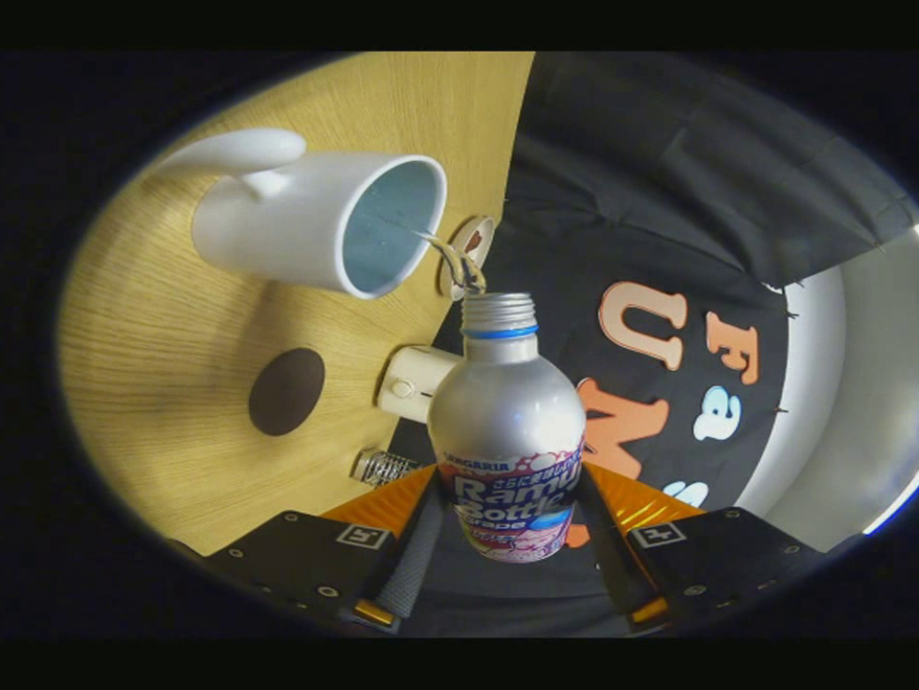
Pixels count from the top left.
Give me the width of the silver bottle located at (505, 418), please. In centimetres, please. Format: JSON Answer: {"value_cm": 5.9}
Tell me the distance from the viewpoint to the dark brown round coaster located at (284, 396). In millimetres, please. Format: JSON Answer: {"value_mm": 209}
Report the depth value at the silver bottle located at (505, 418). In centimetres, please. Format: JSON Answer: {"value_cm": 10.2}
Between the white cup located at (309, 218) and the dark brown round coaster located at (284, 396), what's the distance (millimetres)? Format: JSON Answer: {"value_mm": 202}
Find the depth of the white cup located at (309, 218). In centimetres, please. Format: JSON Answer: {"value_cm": 7.2}
